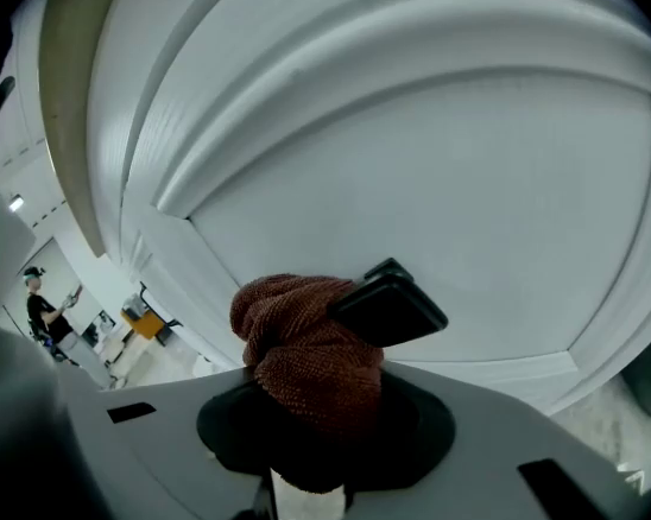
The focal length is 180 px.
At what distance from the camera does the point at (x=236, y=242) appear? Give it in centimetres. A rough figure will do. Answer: about 7 cm
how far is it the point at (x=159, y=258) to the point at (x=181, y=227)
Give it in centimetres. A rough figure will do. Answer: about 8 cm
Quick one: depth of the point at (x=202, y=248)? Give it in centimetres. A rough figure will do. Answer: about 9 cm
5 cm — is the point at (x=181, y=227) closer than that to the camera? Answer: no
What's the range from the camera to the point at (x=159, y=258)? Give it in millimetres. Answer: about 123 mm
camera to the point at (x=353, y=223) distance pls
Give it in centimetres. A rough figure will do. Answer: about 5 cm
